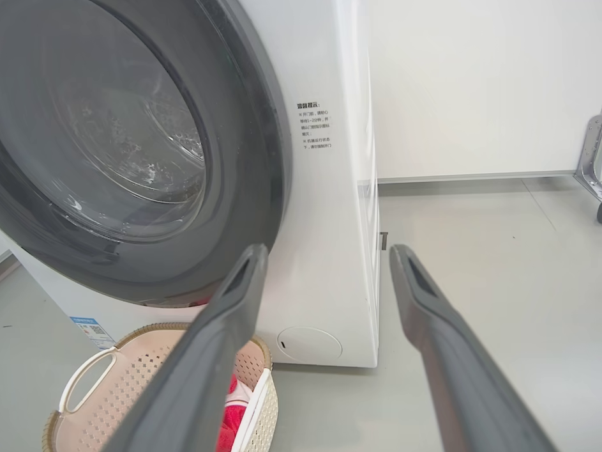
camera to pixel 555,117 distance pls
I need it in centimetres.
75.0 cm.
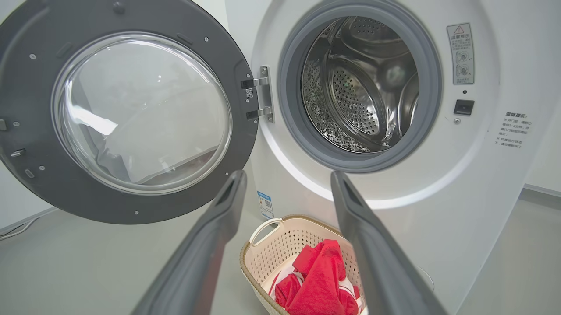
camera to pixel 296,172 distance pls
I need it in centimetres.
54.6 cm.
